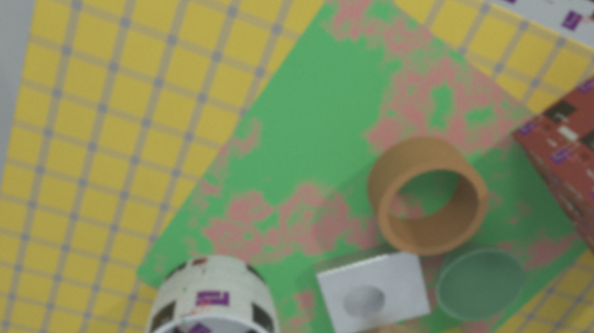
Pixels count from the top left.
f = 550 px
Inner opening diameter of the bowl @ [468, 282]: 3.1 inches
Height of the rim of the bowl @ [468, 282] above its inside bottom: 1.5 inches
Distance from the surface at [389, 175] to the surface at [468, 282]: 6.7 inches
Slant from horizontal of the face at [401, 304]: 0 degrees
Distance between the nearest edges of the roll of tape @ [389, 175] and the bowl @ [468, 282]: 0.6 inches
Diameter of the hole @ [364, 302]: 1.6 inches
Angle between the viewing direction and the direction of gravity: 27 degrees
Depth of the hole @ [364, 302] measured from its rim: 0.6 inches
